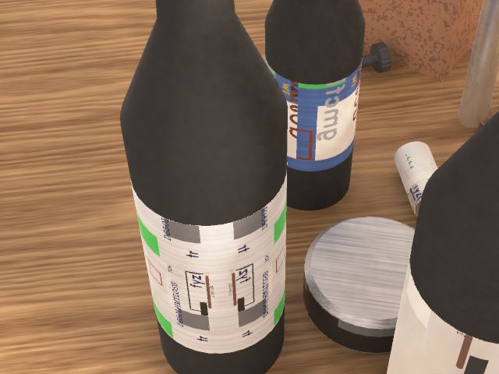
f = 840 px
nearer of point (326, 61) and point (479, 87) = point (326, 61)
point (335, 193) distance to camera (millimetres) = 577
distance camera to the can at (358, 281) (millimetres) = 497
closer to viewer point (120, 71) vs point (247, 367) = point (247, 367)
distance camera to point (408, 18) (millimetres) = 649
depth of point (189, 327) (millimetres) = 446
